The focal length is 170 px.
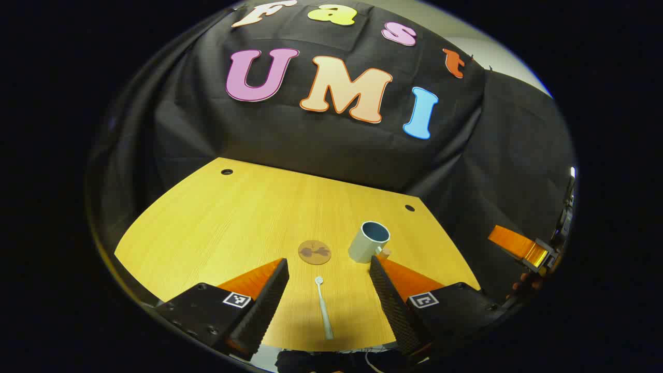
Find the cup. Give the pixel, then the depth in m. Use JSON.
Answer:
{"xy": [369, 241], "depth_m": 0.330}

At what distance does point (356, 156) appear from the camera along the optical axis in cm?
73.6

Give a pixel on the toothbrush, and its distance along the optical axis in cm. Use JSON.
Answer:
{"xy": [323, 307], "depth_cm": 23.7}

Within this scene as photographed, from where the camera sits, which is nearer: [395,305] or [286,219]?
[395,305]

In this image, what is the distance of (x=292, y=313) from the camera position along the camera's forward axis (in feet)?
0.709

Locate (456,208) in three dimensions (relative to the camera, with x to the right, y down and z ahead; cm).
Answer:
(67.8, 11.6, 72.1)

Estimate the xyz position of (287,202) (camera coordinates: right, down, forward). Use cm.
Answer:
(-14.1, 4.5, 49.4)

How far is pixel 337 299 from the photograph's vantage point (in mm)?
264

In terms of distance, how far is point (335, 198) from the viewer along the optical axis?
23.61 inches

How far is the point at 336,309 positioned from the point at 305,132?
0.687 meters

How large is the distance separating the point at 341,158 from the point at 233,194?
484 mm

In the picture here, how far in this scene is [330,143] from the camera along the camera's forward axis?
691 mm

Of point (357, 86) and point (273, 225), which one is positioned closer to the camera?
point (273, 225)

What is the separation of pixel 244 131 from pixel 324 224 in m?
0.565

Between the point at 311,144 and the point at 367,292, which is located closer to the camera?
the point at 367,292

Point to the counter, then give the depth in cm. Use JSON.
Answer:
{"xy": [217, 217], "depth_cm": 34.7}

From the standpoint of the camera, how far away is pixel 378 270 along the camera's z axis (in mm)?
116

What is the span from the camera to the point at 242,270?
0.837ft

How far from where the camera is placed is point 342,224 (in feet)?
1.556

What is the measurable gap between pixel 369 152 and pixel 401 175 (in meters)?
0.236

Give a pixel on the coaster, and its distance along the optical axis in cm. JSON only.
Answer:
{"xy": [314, 252], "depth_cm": 35.6}
